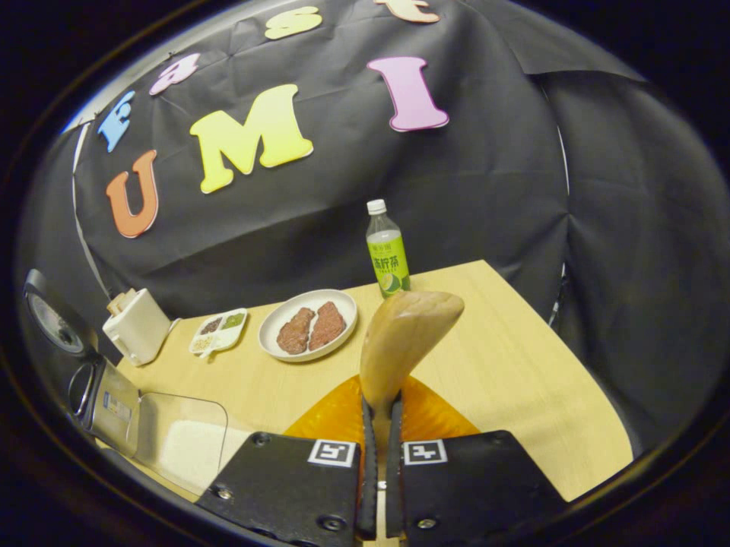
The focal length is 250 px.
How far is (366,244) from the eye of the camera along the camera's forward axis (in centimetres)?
66.7

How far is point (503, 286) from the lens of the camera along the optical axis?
0.408m

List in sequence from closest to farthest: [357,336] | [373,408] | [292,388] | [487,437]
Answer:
1. [487,437]
2. [373,408]
3. [292,388]
4. [357,336]

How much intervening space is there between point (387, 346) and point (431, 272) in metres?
0.457

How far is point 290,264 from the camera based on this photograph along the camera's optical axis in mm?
680

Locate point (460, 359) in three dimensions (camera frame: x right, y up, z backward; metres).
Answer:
(0.129, -0.134, -0.294)

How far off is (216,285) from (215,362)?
1.167ft

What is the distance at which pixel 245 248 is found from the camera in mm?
648

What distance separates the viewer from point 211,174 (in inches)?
21.84

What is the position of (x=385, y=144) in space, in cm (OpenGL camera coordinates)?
(5.0, 37.9, -54.7)

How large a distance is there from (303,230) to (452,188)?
426 millimetres

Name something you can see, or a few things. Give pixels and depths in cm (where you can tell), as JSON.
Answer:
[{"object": "small divided dish", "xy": [219, 330], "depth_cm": 50.6}, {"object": "white box-shaped container", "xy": [135, 327]}, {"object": "wooden spoon", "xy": [408, 328], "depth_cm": 8.4}, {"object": "wooden table", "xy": [511, 356], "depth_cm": 26.8}, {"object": "green-labelled bottle", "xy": [385, 254], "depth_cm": 40.3}]

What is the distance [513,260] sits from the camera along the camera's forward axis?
2.202 ft

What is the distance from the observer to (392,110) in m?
0.502

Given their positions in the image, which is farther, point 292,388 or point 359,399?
point 292,388

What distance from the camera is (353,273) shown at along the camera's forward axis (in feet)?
2.308

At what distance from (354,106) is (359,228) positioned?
393 mm

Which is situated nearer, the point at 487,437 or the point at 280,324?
the point at 487,437
